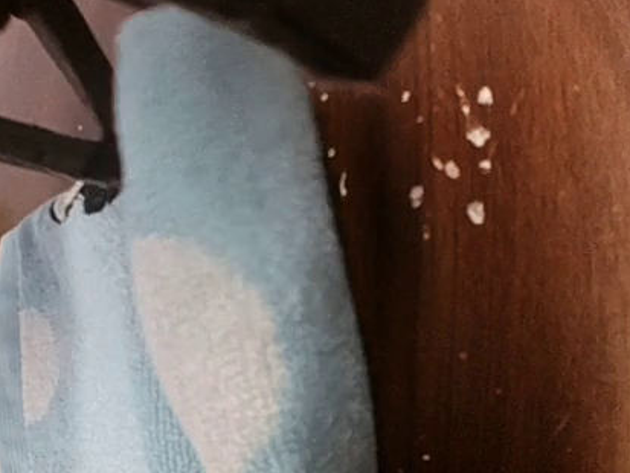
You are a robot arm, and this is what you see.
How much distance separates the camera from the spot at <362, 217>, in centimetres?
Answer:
I'd estimate 10.8cm.
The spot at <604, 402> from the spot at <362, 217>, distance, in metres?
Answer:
Roughly 0.060m in a straight line.
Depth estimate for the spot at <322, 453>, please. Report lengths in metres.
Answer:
Roughly 0.075m from the viewpoint.
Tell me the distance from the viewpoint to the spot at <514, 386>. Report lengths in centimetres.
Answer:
The spot at <514, 386> sits about 8.2cm away.
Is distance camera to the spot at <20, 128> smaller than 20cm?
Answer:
yes
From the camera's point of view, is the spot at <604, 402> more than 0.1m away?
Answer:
no
